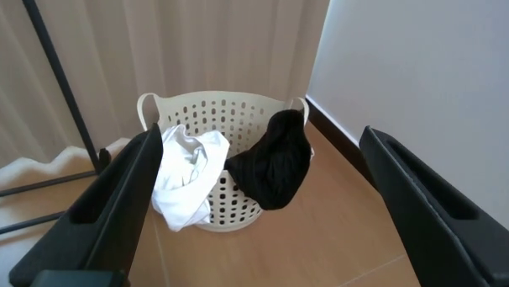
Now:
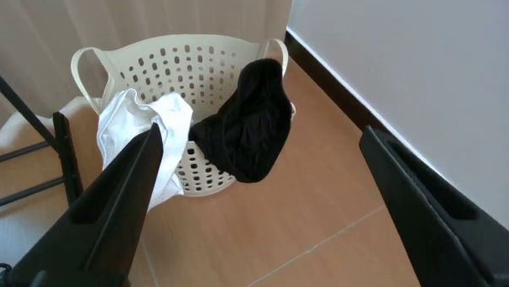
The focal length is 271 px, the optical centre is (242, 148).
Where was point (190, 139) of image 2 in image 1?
[224, 168]
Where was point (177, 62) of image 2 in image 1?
[213, 113]
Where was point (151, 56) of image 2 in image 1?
[193, 106]
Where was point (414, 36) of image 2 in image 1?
[416, 105]
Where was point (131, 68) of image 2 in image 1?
[177, 114]
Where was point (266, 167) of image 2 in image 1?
[287, 197]
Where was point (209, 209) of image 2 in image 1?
[228, 244]
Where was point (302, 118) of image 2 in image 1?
[318, 171]
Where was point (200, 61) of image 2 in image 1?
[232, 113]
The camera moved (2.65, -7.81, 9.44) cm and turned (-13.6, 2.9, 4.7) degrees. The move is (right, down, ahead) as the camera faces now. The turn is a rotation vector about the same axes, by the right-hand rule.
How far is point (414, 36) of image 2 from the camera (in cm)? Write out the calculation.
Same point in image 1: (416, 105)
Lens distortion: small
Without the rotation = (416, 105) rotated by (13.6, -2.9, -4.7) degrees = (402, 23)
Parallax in y = 23 - 36 = -13 px
Pixels from centre = 23 - 148 = -125 px
Depth = (focal length * move down - pixels from centre * move ahead) / parallax = (271 * (-7.81) - (-125) * 9.44) / (-13) = (-2116.51 - (-1180)) / (-13) = -936.51 / (-13) = 72.0 cm
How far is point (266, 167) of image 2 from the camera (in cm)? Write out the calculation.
Same point in image 1: (287, 197)
Lens distortion: small
Without the rotation = (287, 197) rotated by (13.6, -2.9, -4.7) degrees = (274, 129)
Parallax in y = 129 - 167 = -38 px
Pixels from centre = 129 - 148 = -19 px
Depth = (focal length * move down - pixels from centre * move ahead) / parallax = (271 * (-7.81) - (-19) * 9.44) / (-38) = (-2116.51 - (-179.36)) / (-38) = -1937.15 / (-38) = 51.0 cm
